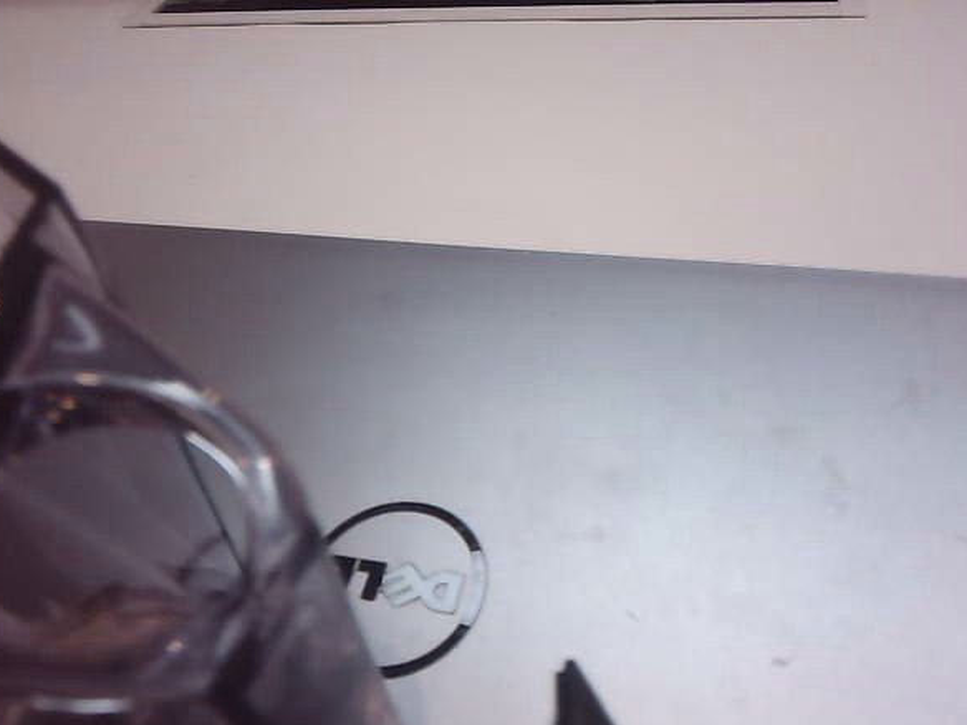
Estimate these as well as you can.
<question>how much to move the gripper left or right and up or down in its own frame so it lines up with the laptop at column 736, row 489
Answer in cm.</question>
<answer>Right by 5.7 cm, down by 2.4 cm.</answer>
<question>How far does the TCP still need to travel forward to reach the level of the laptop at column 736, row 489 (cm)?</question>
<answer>About 7.2 cm.</answer>
